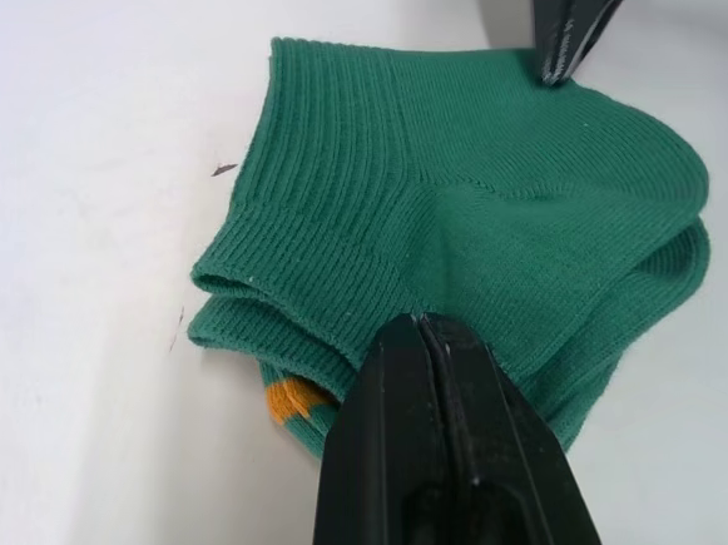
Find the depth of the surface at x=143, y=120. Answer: 15.6 centimetres
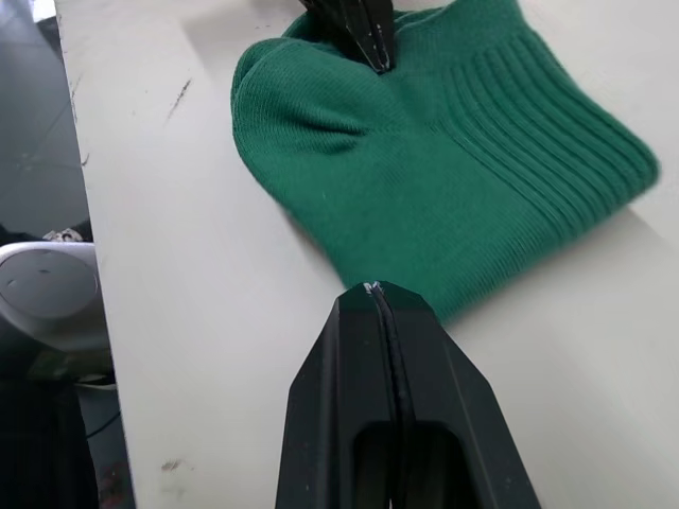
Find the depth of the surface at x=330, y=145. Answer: 13.5 centimetres
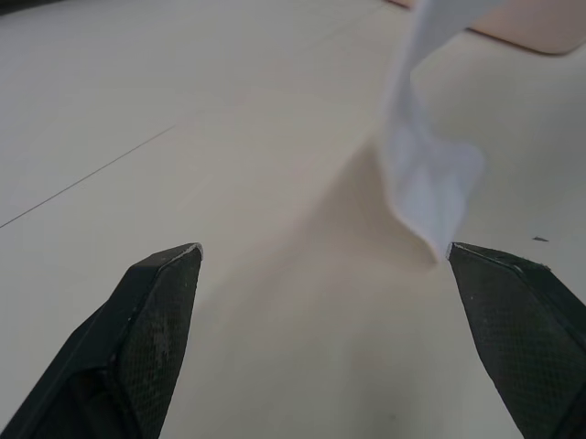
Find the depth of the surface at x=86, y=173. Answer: 22.4 centimetres
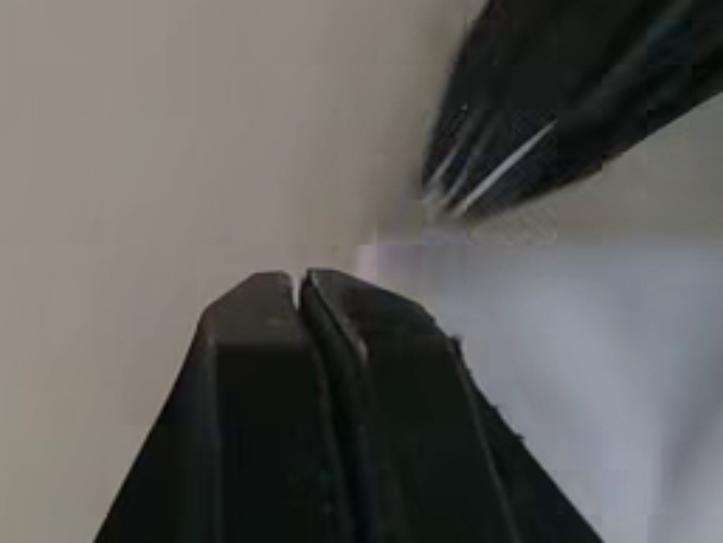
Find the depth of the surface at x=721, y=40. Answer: 13.8 centimetres
